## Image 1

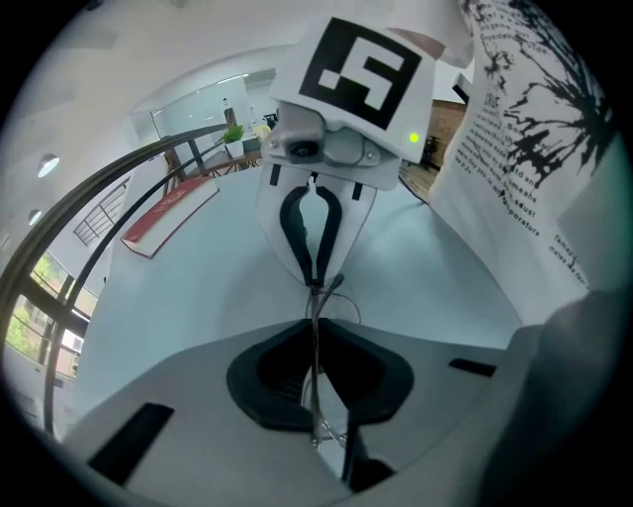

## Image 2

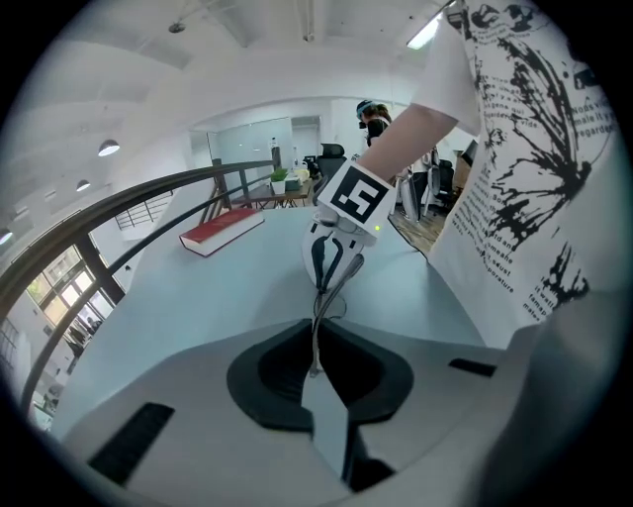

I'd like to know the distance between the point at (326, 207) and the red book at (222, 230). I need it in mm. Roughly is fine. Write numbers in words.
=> Three hundred eighty-eight millimetres
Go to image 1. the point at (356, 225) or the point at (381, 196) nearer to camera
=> The point at (356, 225)
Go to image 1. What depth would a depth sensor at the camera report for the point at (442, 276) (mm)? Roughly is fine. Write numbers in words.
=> One hundred sixty-one millimetres
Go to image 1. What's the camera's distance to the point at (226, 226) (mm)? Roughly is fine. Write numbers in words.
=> Two hundred sixty-six millimetres
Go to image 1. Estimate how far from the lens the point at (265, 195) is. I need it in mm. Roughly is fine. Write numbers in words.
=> One hundred twenty-six millimetres
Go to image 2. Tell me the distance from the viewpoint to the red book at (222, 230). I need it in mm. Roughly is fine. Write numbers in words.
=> Four hundred twenty-six millimetres
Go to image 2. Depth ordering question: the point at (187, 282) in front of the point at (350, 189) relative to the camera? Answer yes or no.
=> No
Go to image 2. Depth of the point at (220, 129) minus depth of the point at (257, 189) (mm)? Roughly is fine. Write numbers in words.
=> Two thousand one hundred three millimetres
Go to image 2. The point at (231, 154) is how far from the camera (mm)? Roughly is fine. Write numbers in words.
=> Four thousand one hundred millimetres
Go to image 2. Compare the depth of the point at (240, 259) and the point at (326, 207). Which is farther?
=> The point at (240, 259)
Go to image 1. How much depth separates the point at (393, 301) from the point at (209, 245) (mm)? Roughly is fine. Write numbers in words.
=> Eighty-six millimetres
